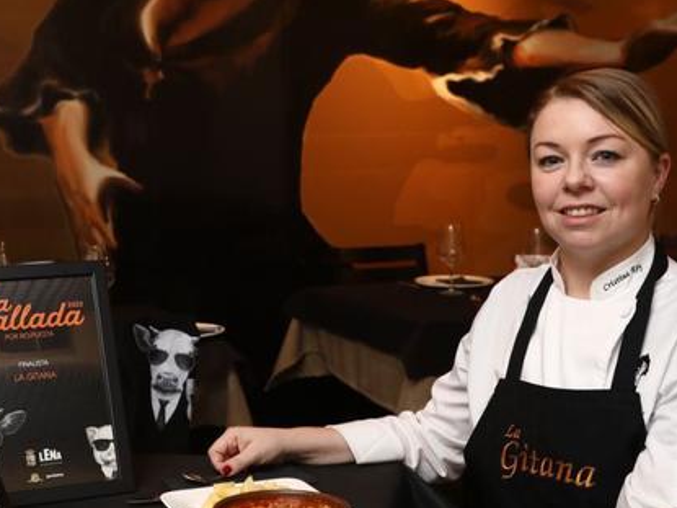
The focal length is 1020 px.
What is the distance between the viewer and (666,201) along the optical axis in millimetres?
5614

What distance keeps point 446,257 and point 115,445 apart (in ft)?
8.74

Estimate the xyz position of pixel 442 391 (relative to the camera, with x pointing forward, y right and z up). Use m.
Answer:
(1.82, 0.18, -0.24)

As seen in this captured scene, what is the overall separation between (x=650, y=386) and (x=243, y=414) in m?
1.79

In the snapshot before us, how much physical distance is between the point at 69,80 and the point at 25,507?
11.4 ft

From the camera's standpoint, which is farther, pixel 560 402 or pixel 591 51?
pixel 591 51

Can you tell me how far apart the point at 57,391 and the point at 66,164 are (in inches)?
131

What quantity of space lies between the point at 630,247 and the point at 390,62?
362 cm

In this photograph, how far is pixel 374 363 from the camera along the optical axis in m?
3.56

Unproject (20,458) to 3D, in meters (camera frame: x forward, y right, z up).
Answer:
(1.38, -0.44, -0.28)

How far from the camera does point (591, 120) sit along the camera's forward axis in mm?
1588

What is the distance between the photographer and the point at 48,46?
14.8ft

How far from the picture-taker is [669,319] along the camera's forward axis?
1541 mm

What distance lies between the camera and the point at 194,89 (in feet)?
15.7

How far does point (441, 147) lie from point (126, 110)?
5.31ft

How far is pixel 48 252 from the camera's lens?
4.56 metres

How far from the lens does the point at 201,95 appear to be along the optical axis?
4.79 m

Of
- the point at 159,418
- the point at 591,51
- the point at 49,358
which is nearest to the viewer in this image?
the point at 49,358

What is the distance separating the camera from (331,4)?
4.98m

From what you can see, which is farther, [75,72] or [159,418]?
[75,72]

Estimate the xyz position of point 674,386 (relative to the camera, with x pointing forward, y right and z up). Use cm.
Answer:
(148, 46, -18)

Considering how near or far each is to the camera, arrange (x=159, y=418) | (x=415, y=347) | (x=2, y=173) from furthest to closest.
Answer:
(x=2, y=173) > (x=415, y=347) > (x=159, y=418)

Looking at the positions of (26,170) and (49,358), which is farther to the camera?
(26,170)
